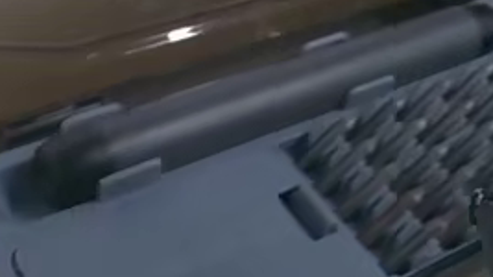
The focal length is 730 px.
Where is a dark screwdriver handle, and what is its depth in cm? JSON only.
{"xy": [180, 130], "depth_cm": 17.1}
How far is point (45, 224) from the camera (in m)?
0.16
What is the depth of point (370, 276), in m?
0.16
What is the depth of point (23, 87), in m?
0.19
